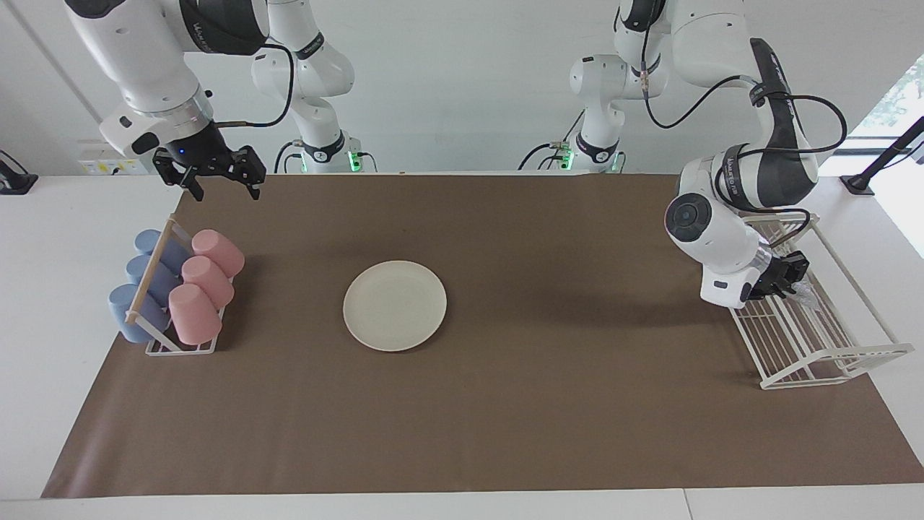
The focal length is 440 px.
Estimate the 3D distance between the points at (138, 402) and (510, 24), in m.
1.510
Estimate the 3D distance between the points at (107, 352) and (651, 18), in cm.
125.7
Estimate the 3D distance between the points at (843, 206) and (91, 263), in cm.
194.0
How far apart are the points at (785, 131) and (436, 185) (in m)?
0.805
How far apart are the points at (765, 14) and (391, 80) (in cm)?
134.2
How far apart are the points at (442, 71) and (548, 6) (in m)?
0.432
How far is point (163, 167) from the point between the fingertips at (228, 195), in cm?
10.4
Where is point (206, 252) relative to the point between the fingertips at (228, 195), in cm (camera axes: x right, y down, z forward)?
-12.0, 9.4, 14.5
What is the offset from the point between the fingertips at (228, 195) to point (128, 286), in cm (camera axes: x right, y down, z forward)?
-23.2, 15.8, 8.3
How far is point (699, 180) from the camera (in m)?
0.661
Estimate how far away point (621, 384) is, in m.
0.904
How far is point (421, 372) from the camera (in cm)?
91.4
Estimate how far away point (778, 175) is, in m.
0.590
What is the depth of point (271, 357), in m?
0.924
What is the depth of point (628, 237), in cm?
112.4
